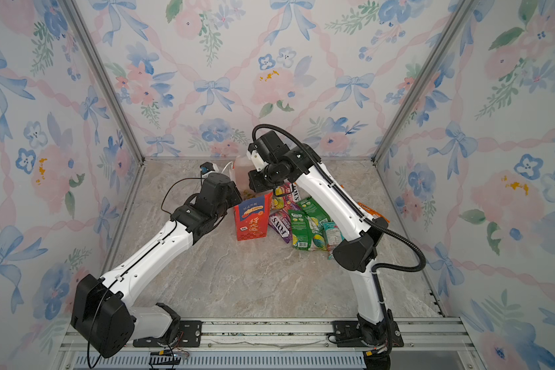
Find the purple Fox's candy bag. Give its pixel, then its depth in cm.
(281, 222), 96.9 cm
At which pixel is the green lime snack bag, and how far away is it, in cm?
(300, 230), 93.5 cm
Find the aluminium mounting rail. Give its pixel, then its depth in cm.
(456, 350), 73.1 cm
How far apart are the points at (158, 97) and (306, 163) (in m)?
0.740
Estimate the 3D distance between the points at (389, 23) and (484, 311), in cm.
92.0
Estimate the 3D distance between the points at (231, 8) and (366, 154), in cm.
91.1
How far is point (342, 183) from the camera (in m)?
1.137
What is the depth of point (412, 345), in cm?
74.0
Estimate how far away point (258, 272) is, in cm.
87.5
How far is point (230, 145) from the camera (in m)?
1.212
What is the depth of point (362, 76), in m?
0.954
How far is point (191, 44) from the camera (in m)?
0.864
